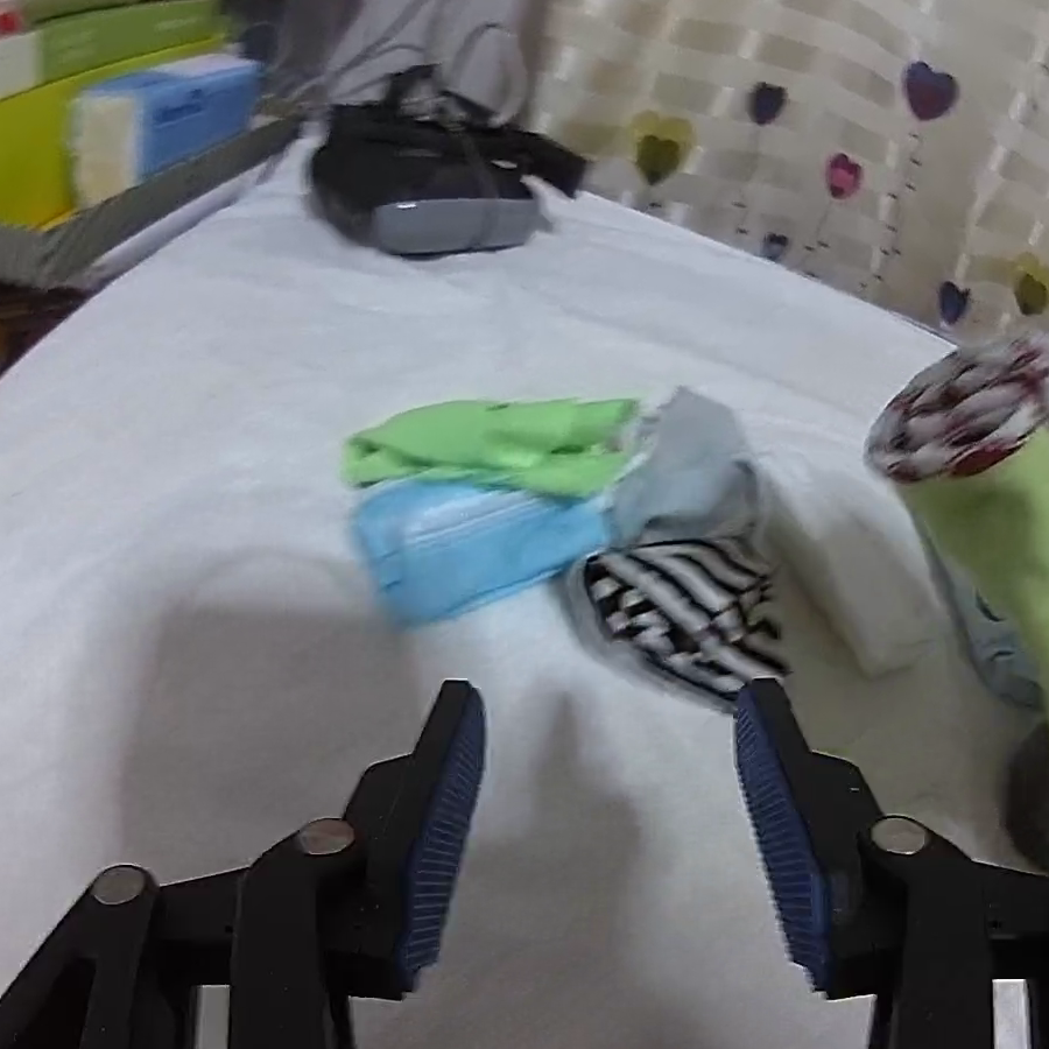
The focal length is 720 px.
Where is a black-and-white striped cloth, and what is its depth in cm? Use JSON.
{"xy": [688, 606], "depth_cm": 21.4}
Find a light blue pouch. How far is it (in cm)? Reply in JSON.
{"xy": [448, 548], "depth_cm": 20.7}
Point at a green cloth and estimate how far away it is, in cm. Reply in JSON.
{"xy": [558, 449], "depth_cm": 22.8}
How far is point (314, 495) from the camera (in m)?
0.238
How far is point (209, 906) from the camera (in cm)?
6.7
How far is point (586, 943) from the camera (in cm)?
15.8
